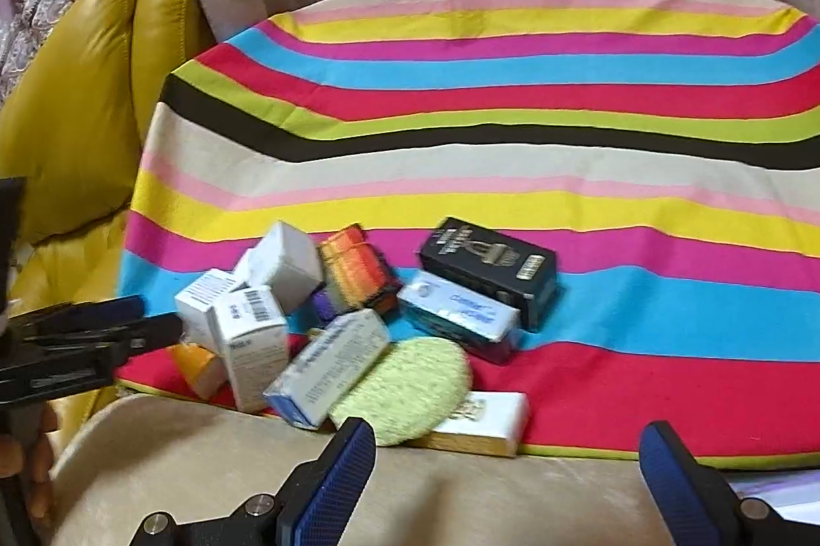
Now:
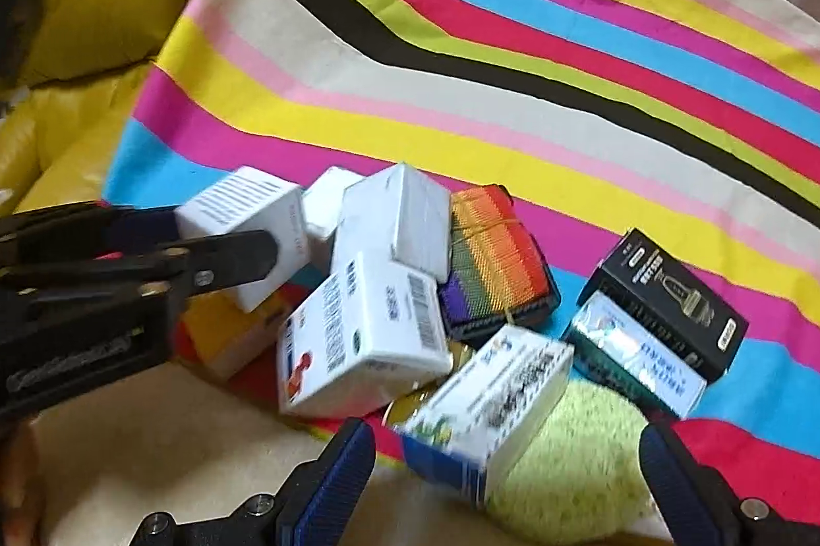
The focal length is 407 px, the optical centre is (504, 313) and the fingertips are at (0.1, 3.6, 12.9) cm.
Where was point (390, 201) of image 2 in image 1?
[267, 254]
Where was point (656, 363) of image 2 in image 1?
[465, 306]
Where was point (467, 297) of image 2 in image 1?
[331, 302]
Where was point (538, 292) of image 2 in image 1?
[380, 284]
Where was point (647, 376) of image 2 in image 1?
[458, 317]
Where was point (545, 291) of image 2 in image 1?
[386, 282]
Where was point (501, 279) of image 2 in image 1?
[352, 283]
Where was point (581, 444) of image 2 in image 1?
[400, 380]
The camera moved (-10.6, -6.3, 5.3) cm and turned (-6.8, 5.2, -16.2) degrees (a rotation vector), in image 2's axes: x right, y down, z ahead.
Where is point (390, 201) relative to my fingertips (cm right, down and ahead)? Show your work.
Match in image 1: (267, 254)
Lens distortion: too large to triangulate
Depth by eye ≈ 15.1 cm
Right of the camera ≈ -4.5 cm
Down from the camera ≈ -4.4 cm
Offset = (right, down, depth) - fingertips = (-4.5, -4.4, 15.1) - (0.1, 3.6, 12.9) = (-4.6, -8.0, 2.2) cm
Between the fingers? no
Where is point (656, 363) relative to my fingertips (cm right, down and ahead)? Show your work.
Match in image 1: (465, 306)
Lens distortion: small
With the camera's turn undone = (465, 306) rotated by (6.8, -5.2, 16.2) degrees = (438, 241)
Disparity in x = 438 - 656 = -218 px
Pixels from centre = 438 - 504 = -66 px
Depth = (focal length · move right - pixels from centre · move ahead) / disparity = (407 · (-10.6) - (-66) · 5.3) / (-218) = (-4314.2 - (-349.8)) / (-218) = -3964.4 / (-218) = 18.2 cm
Right of the camera ≈ 7.2 cm
Down from the camera ≈ 2.4 cm
Offset = (right, down, depth) - fingertips = (7.2, 2.4, 18.2) - (0.1, 3.6, 12.9) = (7.1, -1.2, 5.3) cm
Between the fingers? no
